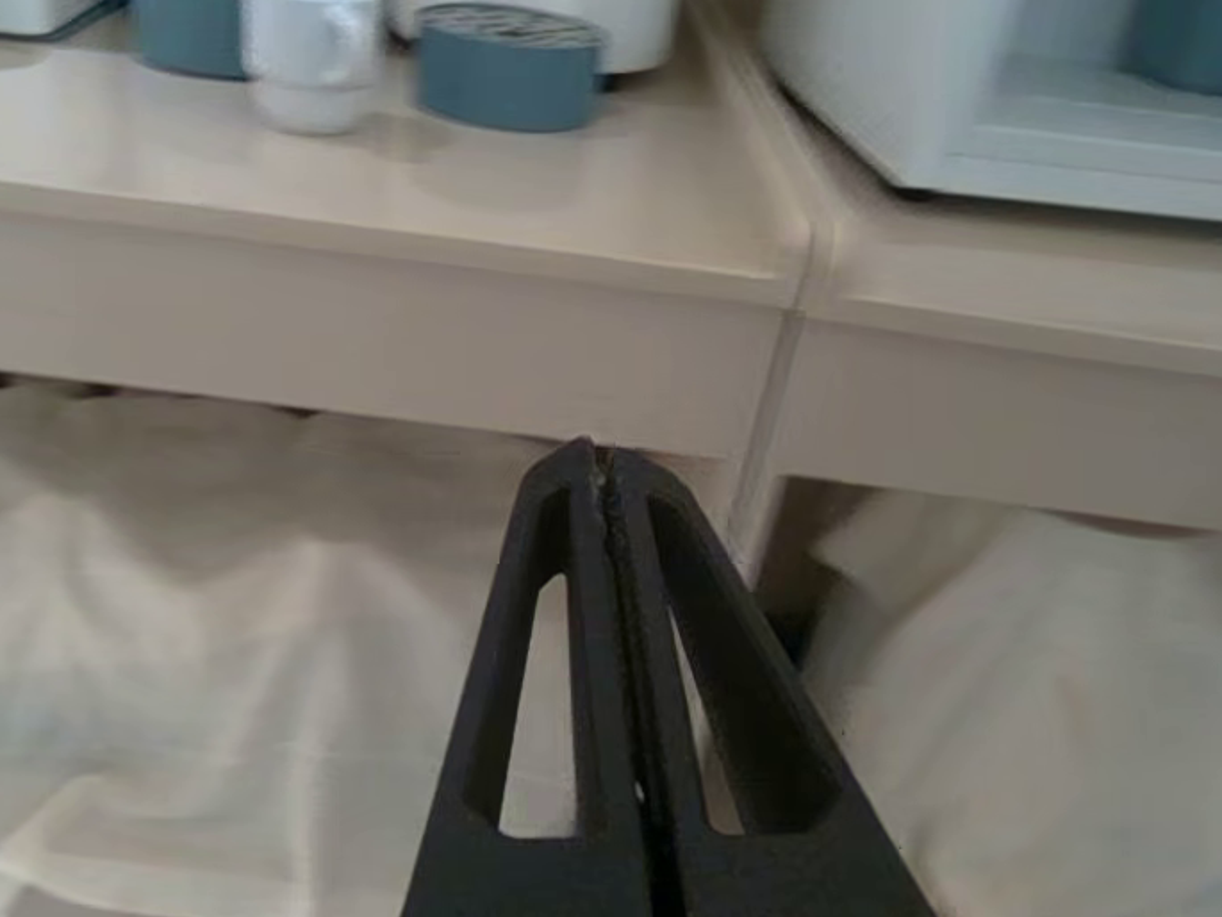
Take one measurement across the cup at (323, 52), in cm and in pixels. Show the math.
Real size ≈ 7.4 cm
Opposite edges: (245, 50), (383, 54)
Size in the image = √((383 - 245)² + (54 - 50)²) = 138 px
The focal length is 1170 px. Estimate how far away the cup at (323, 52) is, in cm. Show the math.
Distance = focal length · real size / size in the image = 1170 · 7.4 / 138 = 62.7 cm
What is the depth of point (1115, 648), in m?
0.792
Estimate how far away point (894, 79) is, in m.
0.672
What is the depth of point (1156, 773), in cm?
82.6
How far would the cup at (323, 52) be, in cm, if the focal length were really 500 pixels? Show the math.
Distance = focal length · real size / size in the image = 500 · 7.4 / 138 = 26.8 cm
